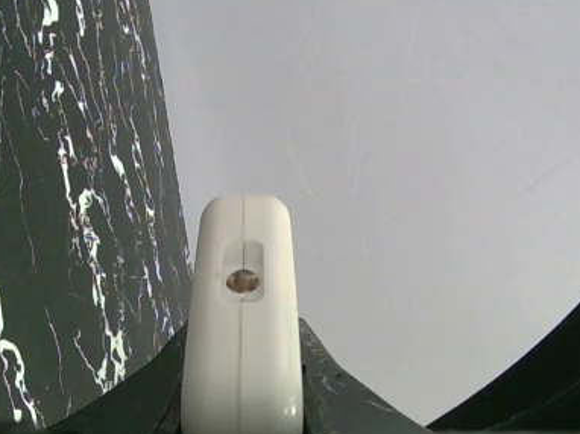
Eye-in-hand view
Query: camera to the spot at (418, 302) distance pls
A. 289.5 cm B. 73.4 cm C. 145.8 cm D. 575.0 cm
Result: B
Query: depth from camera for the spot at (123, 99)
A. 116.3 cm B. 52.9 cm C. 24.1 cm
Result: B
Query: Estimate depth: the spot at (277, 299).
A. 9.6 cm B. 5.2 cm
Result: A
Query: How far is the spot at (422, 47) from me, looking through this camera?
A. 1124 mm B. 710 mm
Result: B
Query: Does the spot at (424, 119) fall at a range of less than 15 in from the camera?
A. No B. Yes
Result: A
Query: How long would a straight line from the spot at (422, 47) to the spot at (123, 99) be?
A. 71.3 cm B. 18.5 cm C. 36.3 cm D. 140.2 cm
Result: C
